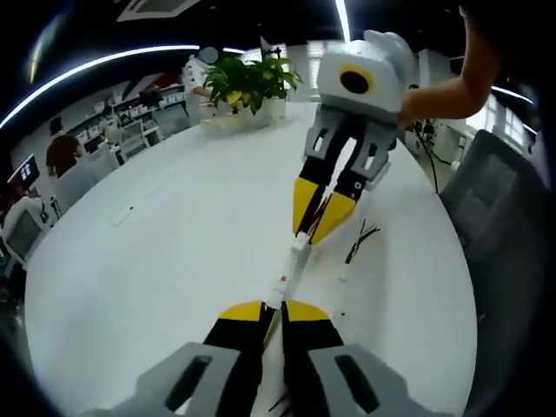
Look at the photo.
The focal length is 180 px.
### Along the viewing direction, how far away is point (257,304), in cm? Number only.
10.6

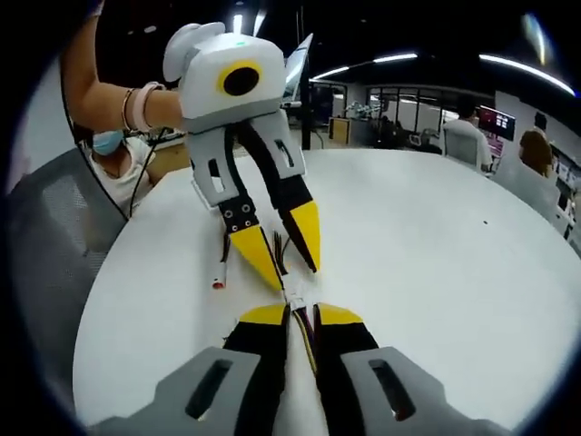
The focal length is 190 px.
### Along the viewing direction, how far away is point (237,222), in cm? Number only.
12.3

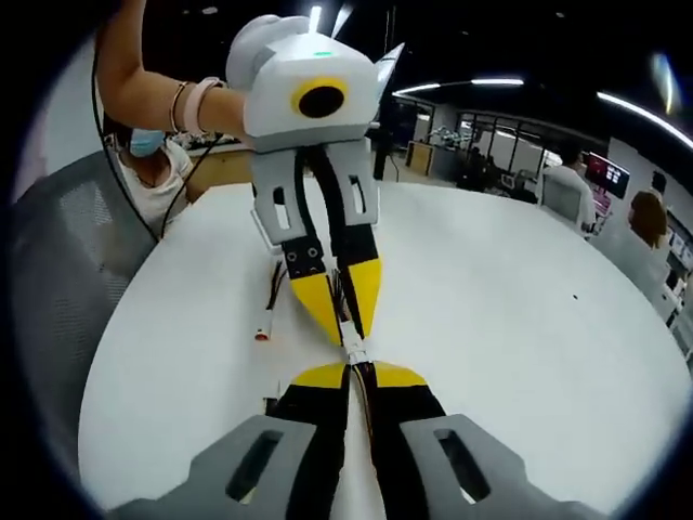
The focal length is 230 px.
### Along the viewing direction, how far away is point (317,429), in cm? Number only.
5.7

